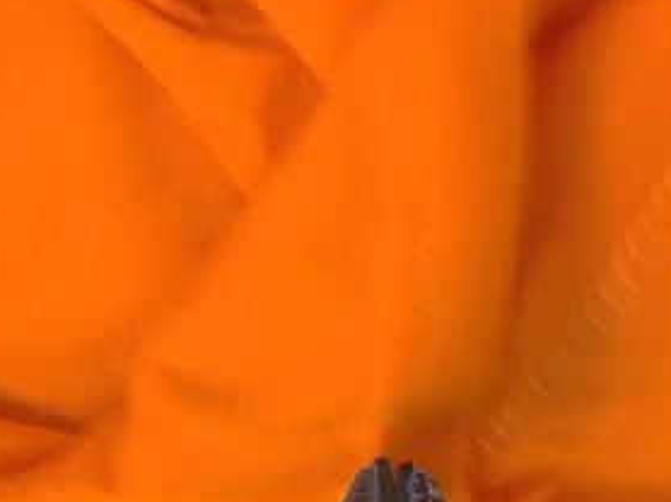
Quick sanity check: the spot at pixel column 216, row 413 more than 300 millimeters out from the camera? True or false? False.
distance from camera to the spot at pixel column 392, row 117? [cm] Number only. 13.8
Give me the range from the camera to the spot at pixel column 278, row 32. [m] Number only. 0.150
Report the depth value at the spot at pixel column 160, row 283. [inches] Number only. 6.4
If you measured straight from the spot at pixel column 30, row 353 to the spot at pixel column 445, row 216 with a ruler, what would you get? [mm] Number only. 82
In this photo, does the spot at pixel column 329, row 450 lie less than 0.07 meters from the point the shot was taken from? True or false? False.
